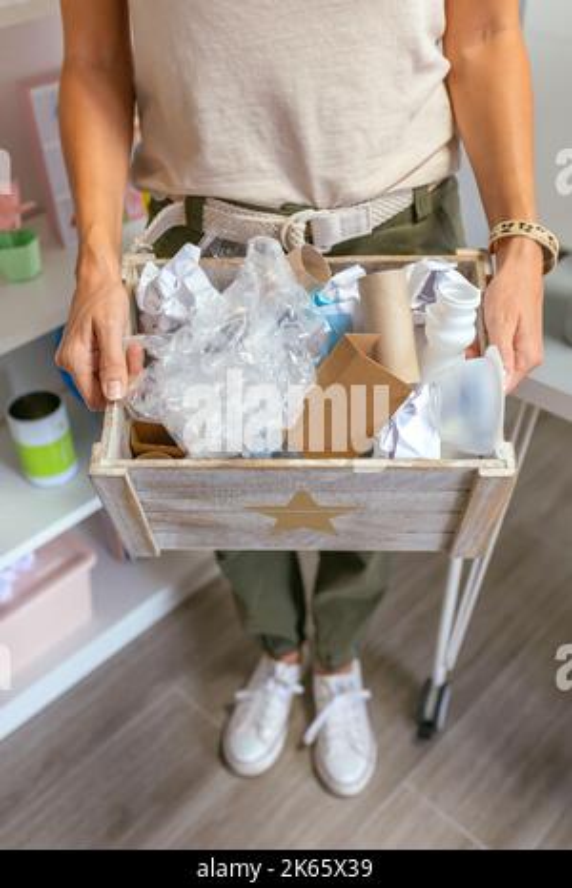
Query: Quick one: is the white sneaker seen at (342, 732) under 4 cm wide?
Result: no
